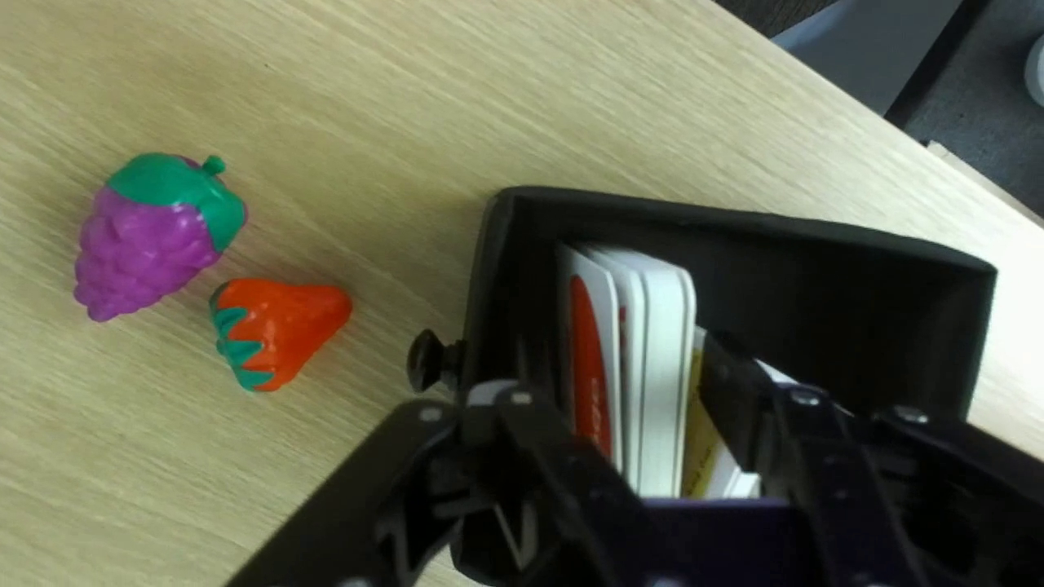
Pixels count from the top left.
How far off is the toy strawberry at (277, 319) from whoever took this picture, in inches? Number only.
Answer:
8.6
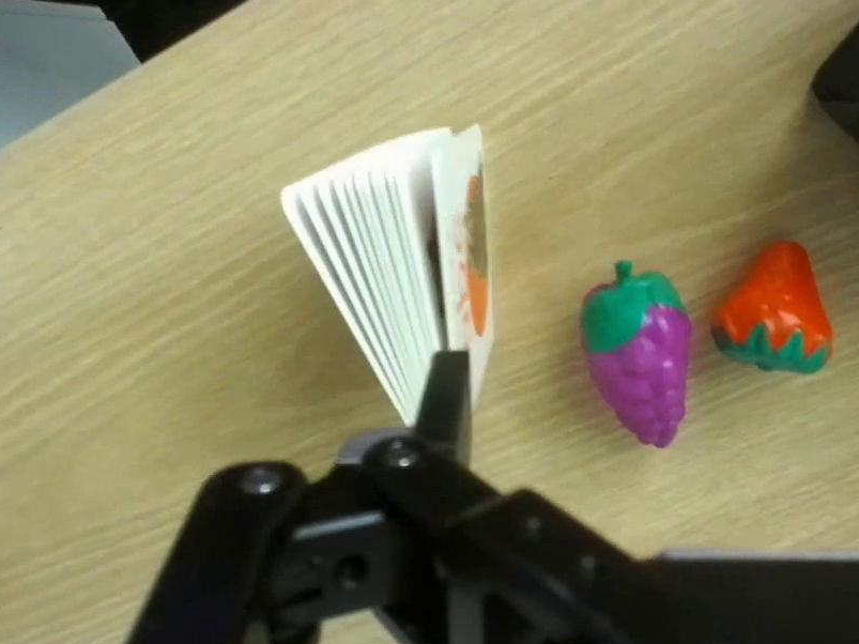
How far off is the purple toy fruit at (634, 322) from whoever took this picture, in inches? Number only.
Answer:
11.4
